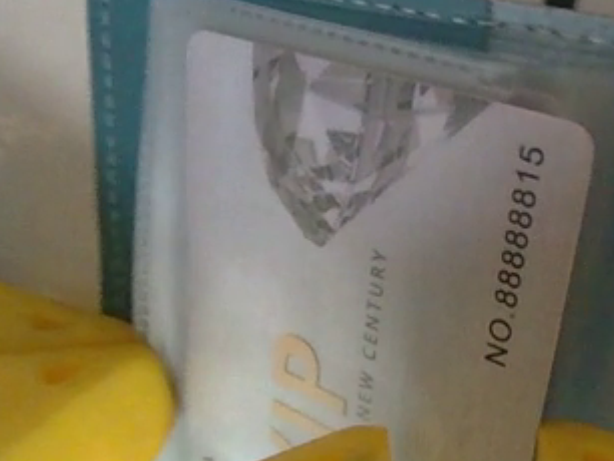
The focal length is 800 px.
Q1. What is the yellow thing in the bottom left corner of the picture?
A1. Part of the gripper, likely a finger

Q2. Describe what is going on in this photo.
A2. A silvery-white card with printed text and a diamond picture sits in a clear plastic sleeve with teal stitched edging. The card is turned on its side, so its writing runs up the picture. Yellow gripper parts show along the bottom of the view.

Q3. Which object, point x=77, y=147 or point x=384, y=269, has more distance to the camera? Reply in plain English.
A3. Point x=77, y=147, by depth.

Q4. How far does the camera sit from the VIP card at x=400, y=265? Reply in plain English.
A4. Estimated at 4 inches.

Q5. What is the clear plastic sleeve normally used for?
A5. Holding and protecting cards

